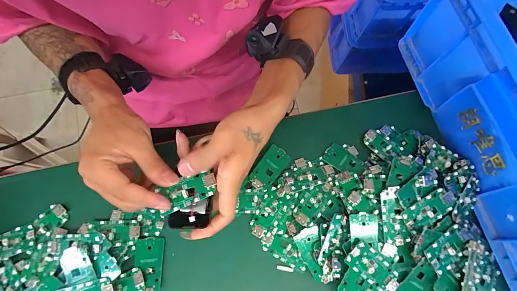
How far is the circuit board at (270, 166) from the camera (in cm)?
36.6
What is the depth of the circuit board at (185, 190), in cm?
28.4
